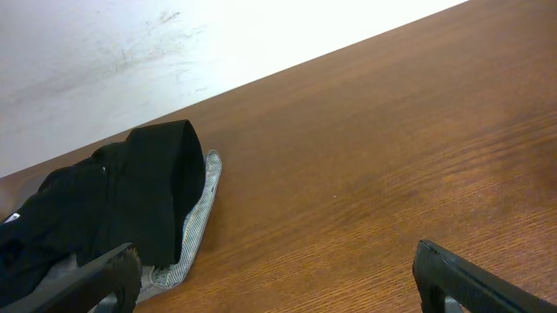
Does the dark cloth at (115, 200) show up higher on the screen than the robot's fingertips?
yes
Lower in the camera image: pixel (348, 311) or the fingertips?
pixel (348, 311)
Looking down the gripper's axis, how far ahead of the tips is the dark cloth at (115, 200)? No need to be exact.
roughly 6 in
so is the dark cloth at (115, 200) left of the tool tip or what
yes
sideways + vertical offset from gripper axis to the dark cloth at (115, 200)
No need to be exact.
6 in to the left, 4 in down
